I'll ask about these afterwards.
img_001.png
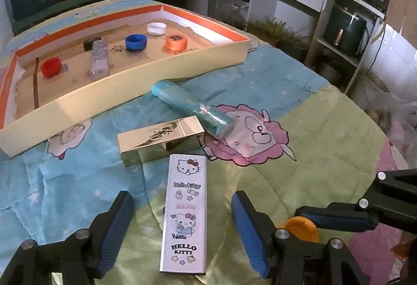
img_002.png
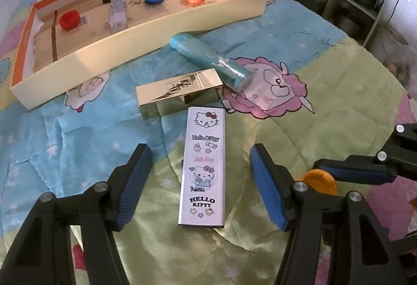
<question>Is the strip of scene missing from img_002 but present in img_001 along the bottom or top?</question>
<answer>Top</answer>
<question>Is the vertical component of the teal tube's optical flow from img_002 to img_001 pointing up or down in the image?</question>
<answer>Down</answer>
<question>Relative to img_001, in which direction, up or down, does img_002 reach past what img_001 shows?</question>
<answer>Down</answer>
